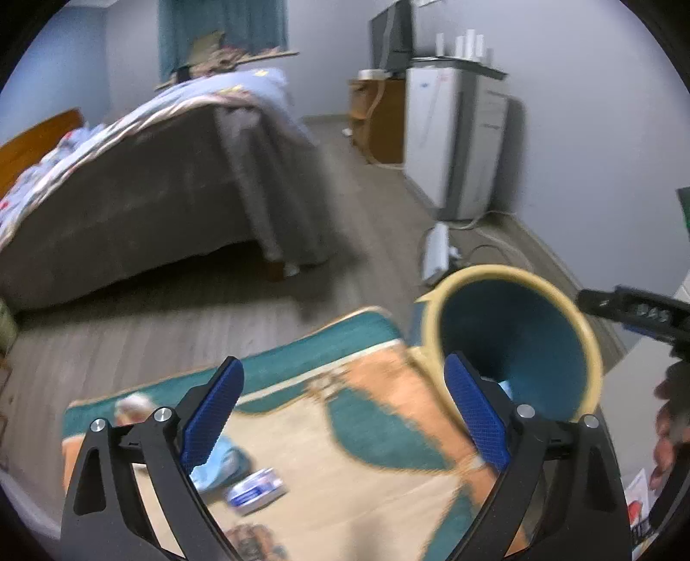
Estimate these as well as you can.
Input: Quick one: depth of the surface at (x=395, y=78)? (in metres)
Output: From the viewpoint of this photo, the surface at (x=395, y=78) is 1.075 m away.
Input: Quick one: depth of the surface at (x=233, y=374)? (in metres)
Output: From the viewpoint of this photo, the surface at (x=233, y=374) is 0.096 m away.
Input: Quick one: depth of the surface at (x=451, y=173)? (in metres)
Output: From the viewpoint of this photo, the surface at (x=451, y=173) is 0.794 m away.
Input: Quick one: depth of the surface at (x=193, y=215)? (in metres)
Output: From the viewpoint of this photo, the surface at (x=193, y=215) is 0.525 m away.
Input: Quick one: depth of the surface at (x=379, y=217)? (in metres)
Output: From the viewpoint of this photo, the surface at (x=379, y=217) is 0.943 m away.
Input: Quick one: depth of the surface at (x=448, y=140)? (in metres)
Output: From the viewpoint of this photo, the surface at (x=448, y=140) is 0.722 m away.
